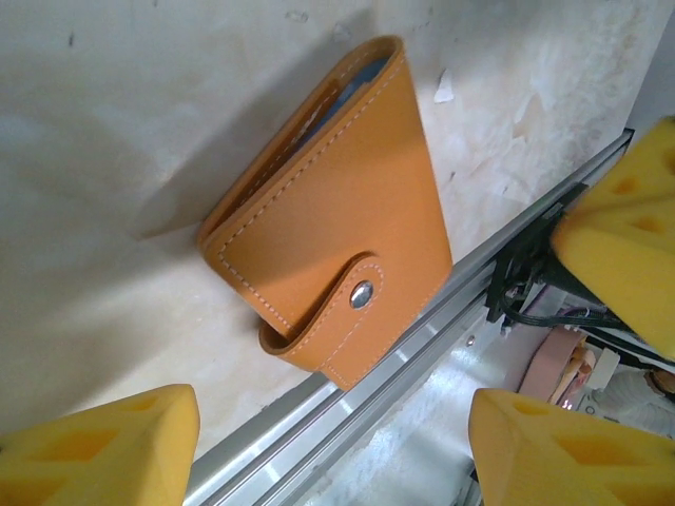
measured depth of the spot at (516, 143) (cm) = 24
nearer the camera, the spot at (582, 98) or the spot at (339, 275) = spot at (339, 275)
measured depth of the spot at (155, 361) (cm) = 11
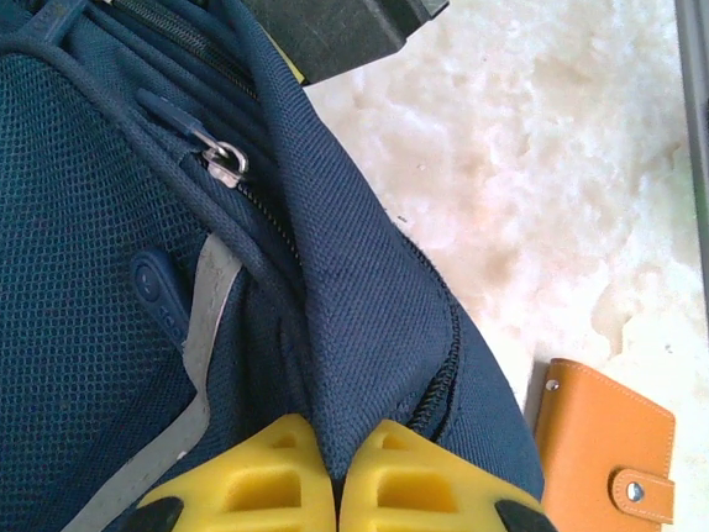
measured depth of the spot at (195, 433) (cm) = 12
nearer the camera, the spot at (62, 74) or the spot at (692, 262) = spot at (62, 74)
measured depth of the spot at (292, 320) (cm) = 10
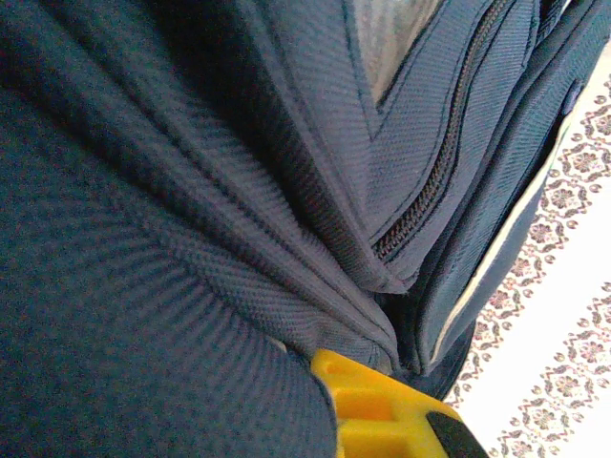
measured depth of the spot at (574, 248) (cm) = 55
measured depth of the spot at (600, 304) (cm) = 52
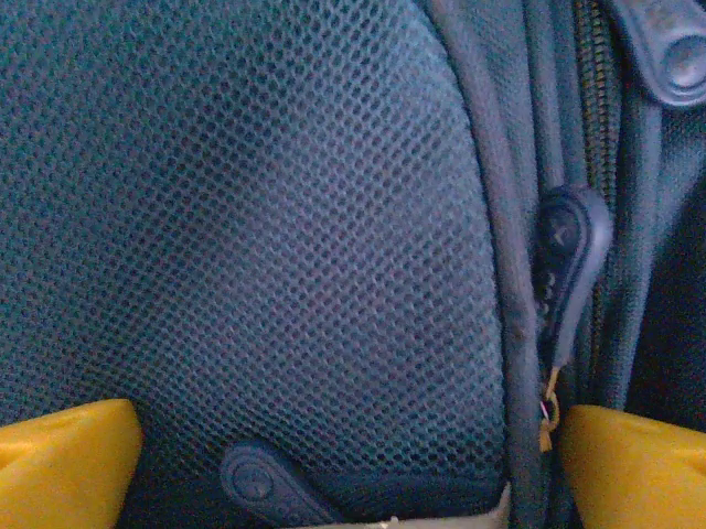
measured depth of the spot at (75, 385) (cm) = 10
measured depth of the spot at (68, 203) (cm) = 8
